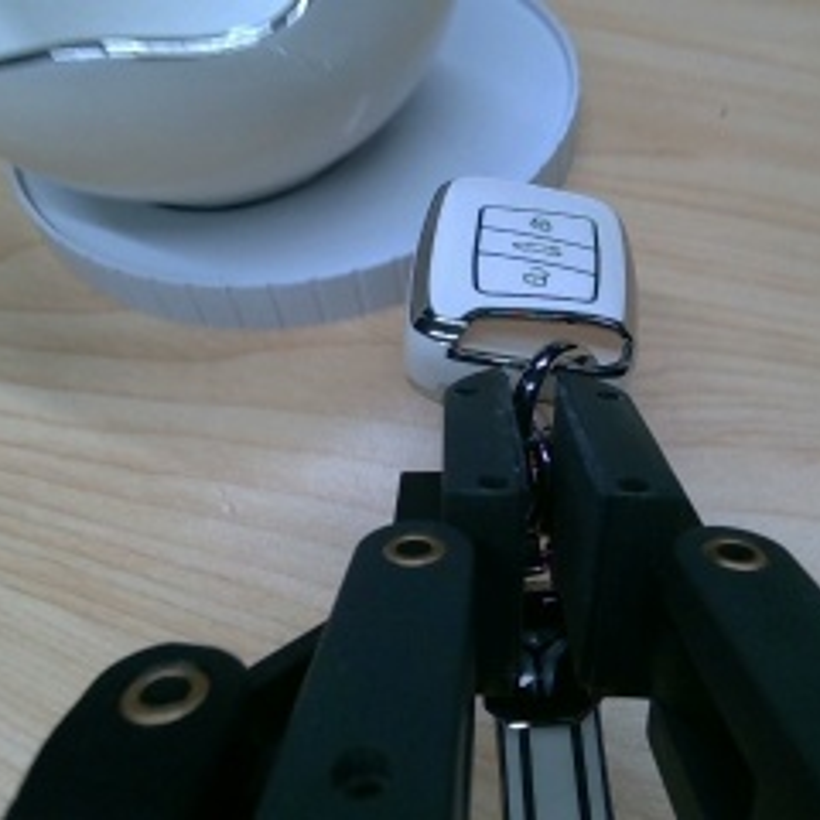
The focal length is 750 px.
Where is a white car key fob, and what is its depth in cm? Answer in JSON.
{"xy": [524, 264], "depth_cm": 14.3}
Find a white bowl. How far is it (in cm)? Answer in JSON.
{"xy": [165, 100], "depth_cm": 13.8}
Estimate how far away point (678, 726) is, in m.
0.073
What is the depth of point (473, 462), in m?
0.087
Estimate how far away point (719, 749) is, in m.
0.066
